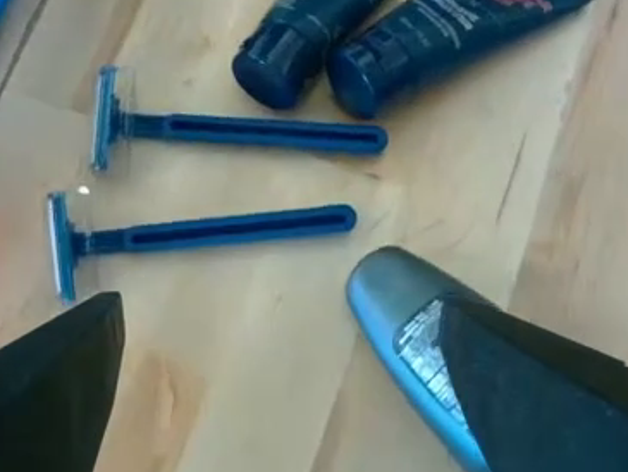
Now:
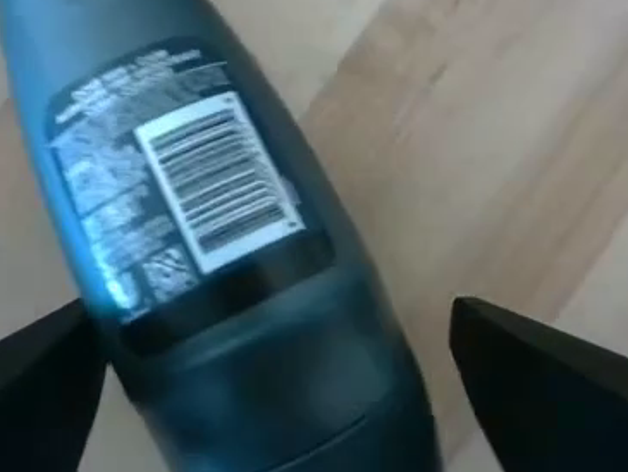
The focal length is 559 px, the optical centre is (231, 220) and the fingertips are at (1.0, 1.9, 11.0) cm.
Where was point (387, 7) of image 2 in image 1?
[531, 242]
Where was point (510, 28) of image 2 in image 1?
[605, 231]
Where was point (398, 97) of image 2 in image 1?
[557, 284]
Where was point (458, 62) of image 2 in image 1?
[584, 257]
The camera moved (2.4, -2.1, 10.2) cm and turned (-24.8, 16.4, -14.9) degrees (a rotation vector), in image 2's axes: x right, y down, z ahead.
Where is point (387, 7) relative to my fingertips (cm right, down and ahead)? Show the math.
In image 1: (531, 242)
Lens distortion: small
Corrected for the turn = (531, 242) rotated by (24.8, -16.4, 14.9) degrees = (374, 56)
Disparity in y = 56 - 7 = 49 px
Pixels from centre = 56 - 220 = -164 px
Depth = (focal length * move down - pixels from centre * move ahead) / disparity = (559 * (-2.1) - (-164) * 10.2) / 49 = (-1173.9 - (-1672.8)) / 49 = 498.9 / 49 = 10.2 cm
Right of the camera = (x - centre x) * depth / focal length = (387 - 231) * 10.2 / 559 = 2.8 cm
Down from the camera = (y - centre y) * depth / focal length = (7 - 220) * 10.2 / 559 = -3.9 cm
Offset = (right, down, depth) - fingertips = (2.8, -3.9, 10.2) - (1.0, 1.9, 11.0) = (1.8, -5.8, -0.8) cm
Would the fingertips close on that exact spot? no
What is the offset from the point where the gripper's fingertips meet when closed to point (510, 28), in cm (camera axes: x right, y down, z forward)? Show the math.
In image 1: (605, 231)
Lens distortion: small
Corrected for the turn = (605, 231) rotated by (24.8, -16.4, 14.9) degrees = (435, 65)
Disparity in x = 435 - 510 = -75 px
Pixels from centre = 435 - 231 = 204 px
Depth = (focal length * move right - pixels from centre * move ahead) / disparity = (559 * 2.4 - 204 * 10.2) / (-75) = (1341.6 - 2080.8) / (-75) = -739.2 / (-75) = 9.9 cm
Right of the camera = (x - centre x) * depth / focal length = (510 - 231) * 9.9 / 559 = 4.9 cm
Down from the camera = (y - centre y) * depth / focal length = (28 - 220) * 9.9 / 559 = -3.4 cm
Offset = (right, down, depth) - fingertips = (4.9, -3.4, 9.9) - (1.0, 1.9, 11.0) = (3.9, -5.3, -1.1) cm
Would the fingertips close on that exact spot? no
